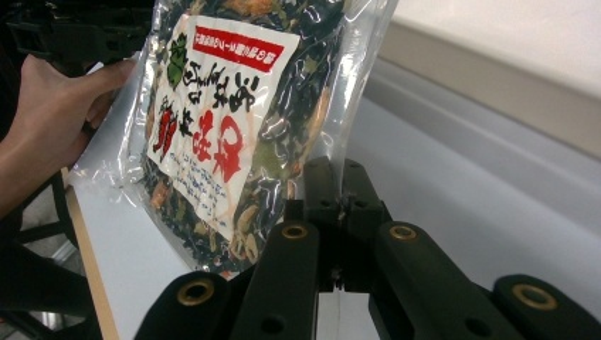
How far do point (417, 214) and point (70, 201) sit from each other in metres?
0.329

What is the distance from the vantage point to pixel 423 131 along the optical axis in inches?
6.97

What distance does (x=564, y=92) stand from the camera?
119 millimetres

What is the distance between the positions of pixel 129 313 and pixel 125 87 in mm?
211

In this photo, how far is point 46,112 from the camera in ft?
0.879

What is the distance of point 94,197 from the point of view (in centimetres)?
28.2

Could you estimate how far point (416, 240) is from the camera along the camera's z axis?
0.228 ft

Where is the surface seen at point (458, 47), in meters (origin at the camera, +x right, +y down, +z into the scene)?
(0.073, -0.056, 0.141)

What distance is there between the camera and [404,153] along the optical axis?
6.92 inches

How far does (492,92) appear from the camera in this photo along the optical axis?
0.152m

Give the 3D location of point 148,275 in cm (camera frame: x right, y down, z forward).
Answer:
(-10.8, 7.5, 21.8)

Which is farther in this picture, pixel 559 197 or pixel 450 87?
pixel 450 87

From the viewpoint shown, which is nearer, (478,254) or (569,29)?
(478,254)

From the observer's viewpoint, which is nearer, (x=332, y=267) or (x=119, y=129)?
(x=332, y=267)

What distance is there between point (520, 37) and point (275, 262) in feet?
0.655

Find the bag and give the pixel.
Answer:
(227,119)

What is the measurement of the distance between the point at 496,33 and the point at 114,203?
313mm

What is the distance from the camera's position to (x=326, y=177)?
0.095 m
